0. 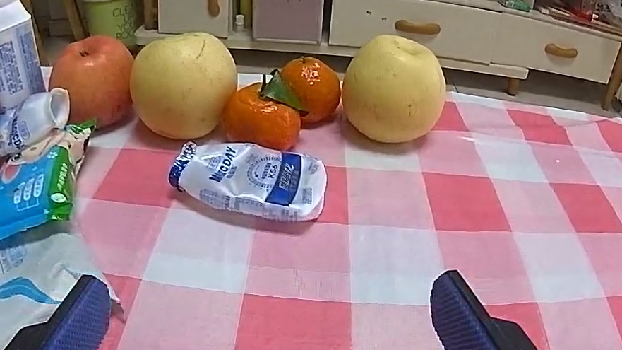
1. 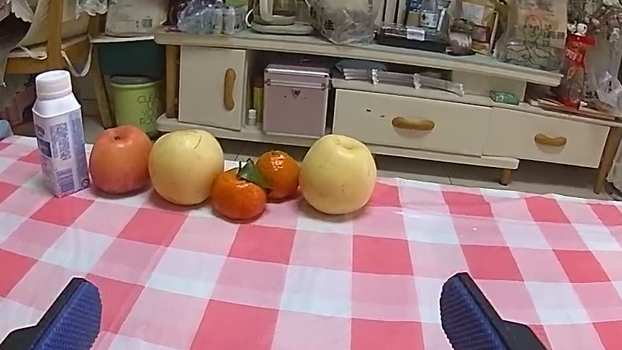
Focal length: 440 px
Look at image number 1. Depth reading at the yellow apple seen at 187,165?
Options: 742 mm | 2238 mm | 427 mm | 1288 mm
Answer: 427 mm
